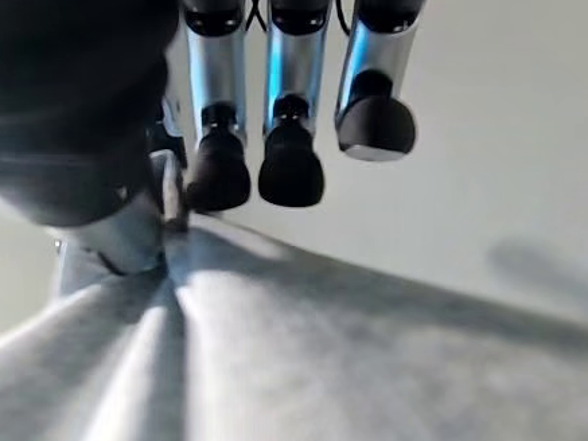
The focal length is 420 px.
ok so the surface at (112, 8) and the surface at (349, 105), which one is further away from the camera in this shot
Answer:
the surface at (349, 105)
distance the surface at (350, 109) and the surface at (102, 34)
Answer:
93 mm
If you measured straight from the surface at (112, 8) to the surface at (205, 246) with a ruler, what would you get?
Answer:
85 mm
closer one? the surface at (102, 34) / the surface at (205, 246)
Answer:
the surface at (102, 34)
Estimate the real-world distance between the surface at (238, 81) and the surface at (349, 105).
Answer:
39 mm
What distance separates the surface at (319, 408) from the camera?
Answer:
87 mm
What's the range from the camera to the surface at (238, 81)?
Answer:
146 mm
